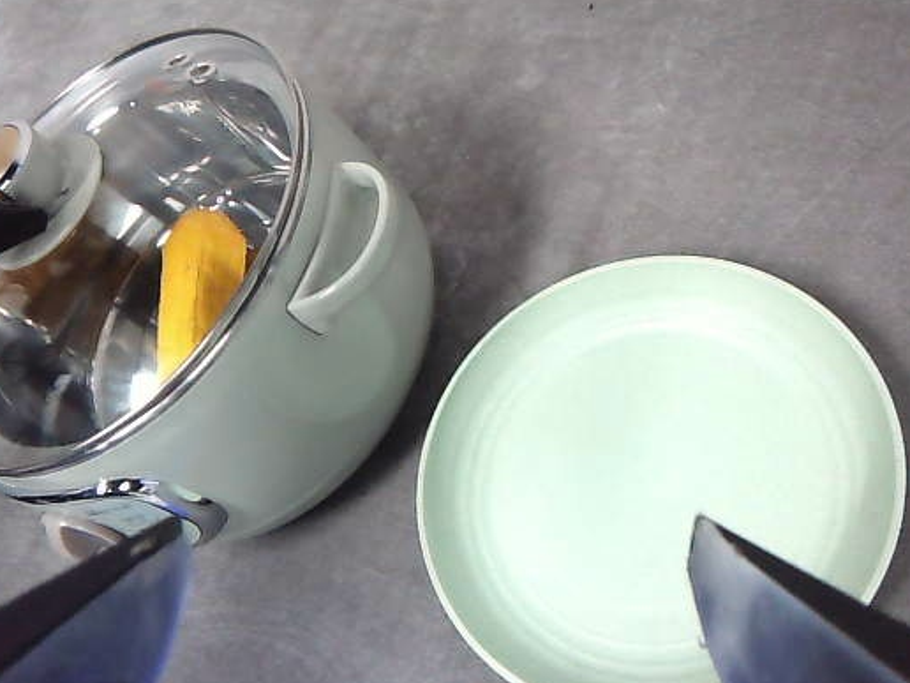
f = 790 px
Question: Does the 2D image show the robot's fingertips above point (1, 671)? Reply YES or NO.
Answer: YES

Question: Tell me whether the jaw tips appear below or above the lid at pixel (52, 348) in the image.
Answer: below

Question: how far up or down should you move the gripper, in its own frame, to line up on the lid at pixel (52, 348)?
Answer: down 71 mm

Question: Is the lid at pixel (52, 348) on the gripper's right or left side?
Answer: left

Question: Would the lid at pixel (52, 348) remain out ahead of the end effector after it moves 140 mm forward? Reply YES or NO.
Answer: YES

